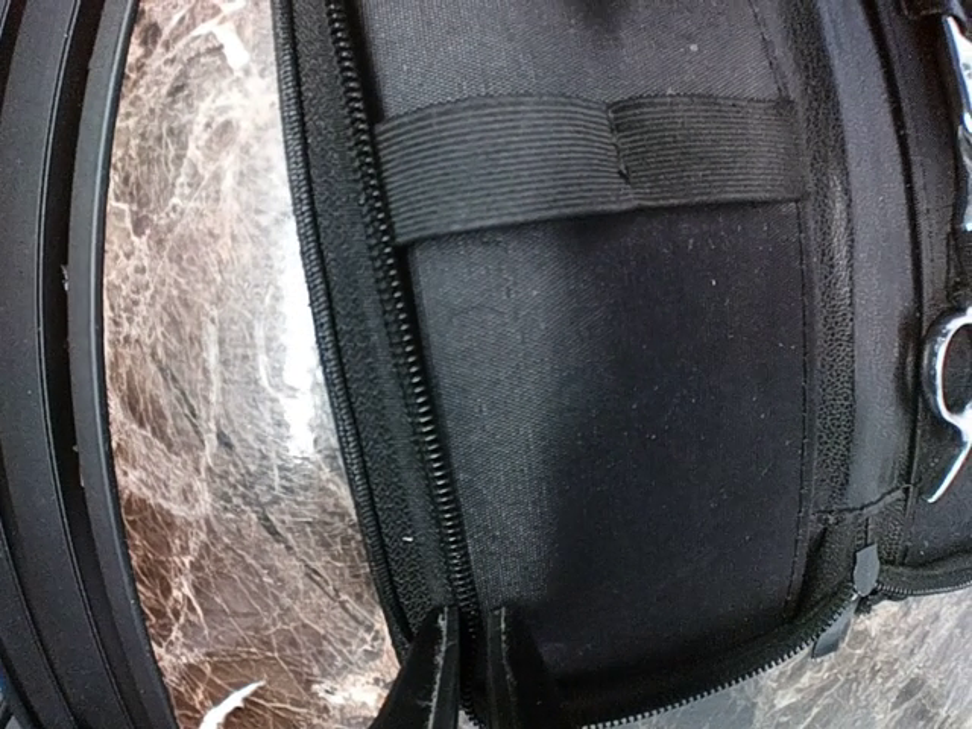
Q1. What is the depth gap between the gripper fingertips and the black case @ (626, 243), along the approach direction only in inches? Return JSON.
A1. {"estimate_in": 0.8}

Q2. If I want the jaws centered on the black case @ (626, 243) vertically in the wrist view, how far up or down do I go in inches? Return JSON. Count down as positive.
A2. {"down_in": -2.8}

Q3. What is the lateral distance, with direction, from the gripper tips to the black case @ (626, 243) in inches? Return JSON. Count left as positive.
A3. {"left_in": -1.0}

